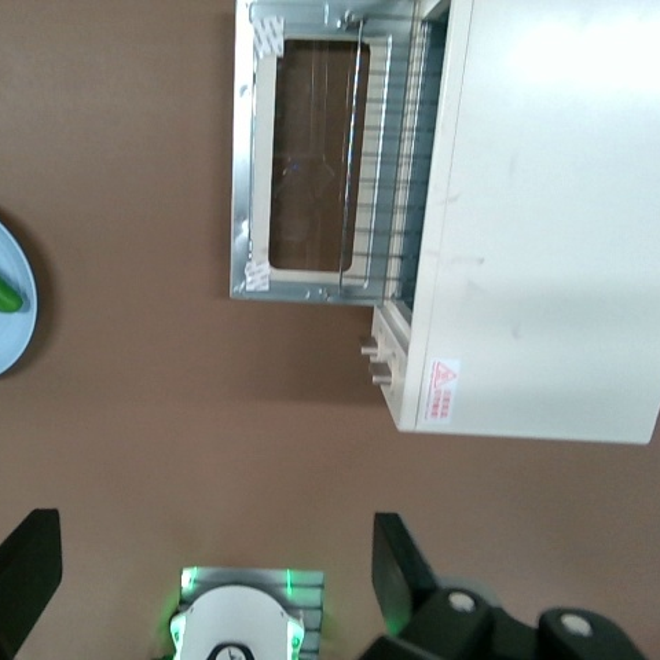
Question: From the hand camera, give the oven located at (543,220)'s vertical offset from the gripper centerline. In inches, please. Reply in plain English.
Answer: Jog 4.0in up.

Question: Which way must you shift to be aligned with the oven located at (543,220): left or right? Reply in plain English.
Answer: From what I can see, right.

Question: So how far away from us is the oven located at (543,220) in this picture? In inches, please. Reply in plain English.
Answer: I'd say 14.6in.

